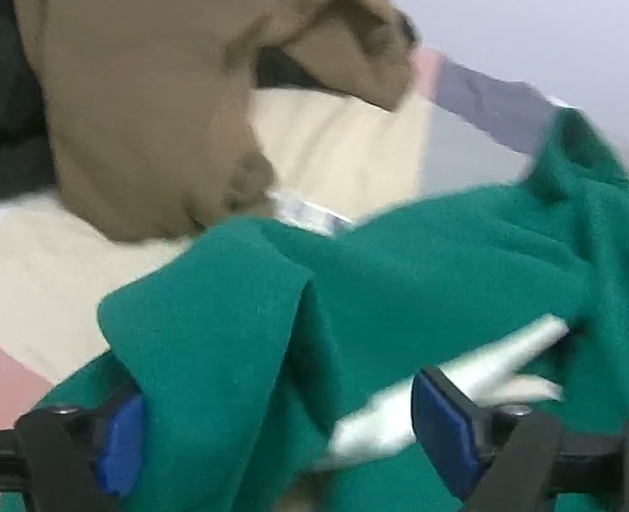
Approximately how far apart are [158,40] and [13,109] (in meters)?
0.110

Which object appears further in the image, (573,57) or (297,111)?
(573,57)

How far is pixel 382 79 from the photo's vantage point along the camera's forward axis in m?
0.610

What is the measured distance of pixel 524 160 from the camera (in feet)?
2.042

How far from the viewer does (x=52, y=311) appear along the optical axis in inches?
12.76

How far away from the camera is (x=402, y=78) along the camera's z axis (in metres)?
0.617

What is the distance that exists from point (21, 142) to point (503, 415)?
1.207 ft

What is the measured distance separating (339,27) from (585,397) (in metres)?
0.418

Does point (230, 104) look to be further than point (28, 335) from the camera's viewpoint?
Yes

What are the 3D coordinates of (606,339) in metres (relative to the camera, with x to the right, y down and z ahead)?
(0.187, 0.053, 0.352)

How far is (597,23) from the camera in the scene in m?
1.494

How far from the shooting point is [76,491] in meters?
0.073

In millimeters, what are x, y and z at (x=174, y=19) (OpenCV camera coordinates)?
(-98, -166, 396)

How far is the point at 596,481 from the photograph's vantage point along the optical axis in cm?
8.8

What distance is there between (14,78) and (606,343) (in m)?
0.417

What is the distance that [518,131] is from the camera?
654 mm

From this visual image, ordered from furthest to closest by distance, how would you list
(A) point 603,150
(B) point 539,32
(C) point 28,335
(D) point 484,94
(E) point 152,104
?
(B) point 539,32, (D) point 484,94, (A) point 603,150, (E) point 152,104, (C) point 28,335
